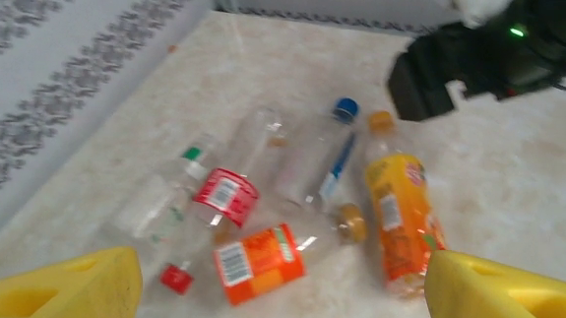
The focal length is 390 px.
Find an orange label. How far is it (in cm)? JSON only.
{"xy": [257, 264], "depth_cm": 35.2}
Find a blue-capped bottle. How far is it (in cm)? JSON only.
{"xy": [322, 144], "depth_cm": 46.4}
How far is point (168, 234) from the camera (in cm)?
42.7
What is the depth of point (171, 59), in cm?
69.8
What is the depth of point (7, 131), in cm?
50.7
